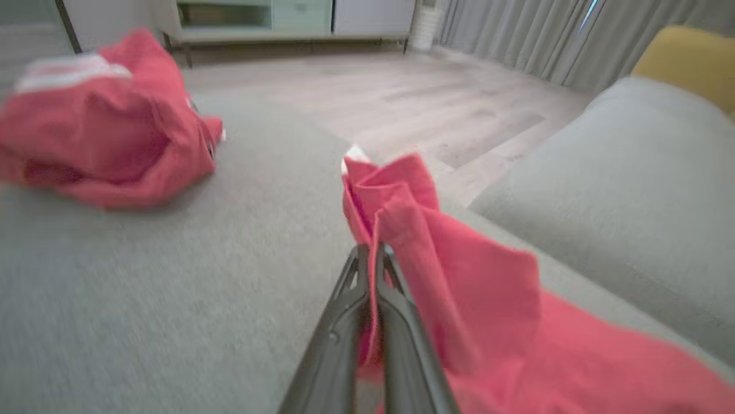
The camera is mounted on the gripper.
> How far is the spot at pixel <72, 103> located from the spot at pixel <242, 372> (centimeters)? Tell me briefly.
The distance is about 20.2 cm.
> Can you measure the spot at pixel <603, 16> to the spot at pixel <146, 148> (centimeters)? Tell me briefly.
Around 349.9 cm, point to point.
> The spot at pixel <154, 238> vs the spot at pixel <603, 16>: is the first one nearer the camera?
yes
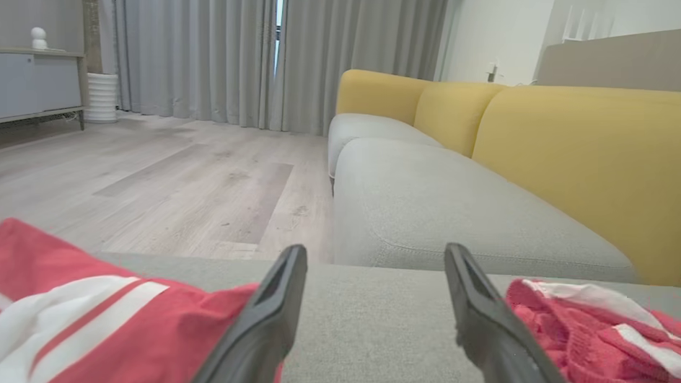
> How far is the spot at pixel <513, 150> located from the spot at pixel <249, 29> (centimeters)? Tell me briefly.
The distance is about 282.2 cm.
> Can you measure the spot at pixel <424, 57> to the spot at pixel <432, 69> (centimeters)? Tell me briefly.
Around 13.7 cm, point to point.
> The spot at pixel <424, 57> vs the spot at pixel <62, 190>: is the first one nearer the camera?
no
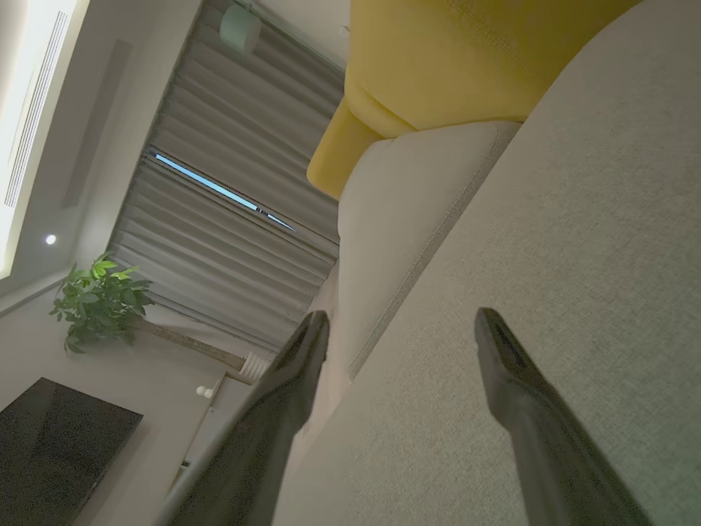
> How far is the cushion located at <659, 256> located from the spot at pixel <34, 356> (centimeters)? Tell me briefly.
The distance is about 362.0 cm.
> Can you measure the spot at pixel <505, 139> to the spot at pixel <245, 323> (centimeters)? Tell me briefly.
Around 382.2 cm, point to point.
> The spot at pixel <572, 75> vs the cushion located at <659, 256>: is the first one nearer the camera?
no
